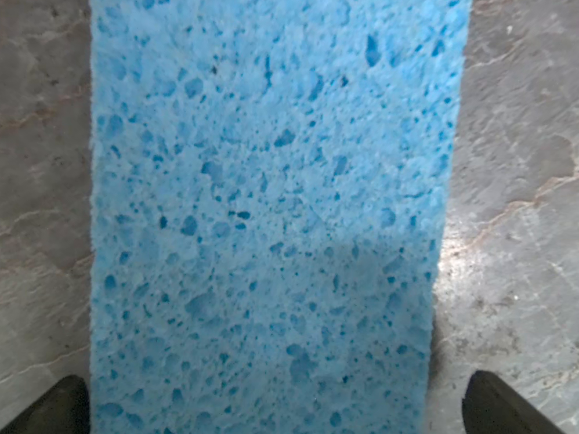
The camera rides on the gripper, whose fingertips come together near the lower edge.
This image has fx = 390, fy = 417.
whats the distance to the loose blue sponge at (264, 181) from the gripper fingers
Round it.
I estimate 2 inches.

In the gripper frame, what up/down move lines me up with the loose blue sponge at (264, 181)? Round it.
Move the gripper 2 inches up.

